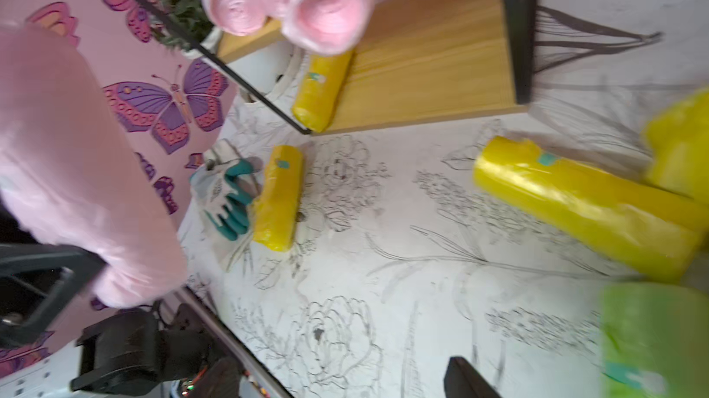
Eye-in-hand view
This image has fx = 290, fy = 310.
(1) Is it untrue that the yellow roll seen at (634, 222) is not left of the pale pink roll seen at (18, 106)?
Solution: No
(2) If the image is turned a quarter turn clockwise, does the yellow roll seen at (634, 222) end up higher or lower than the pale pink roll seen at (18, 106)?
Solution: Lower
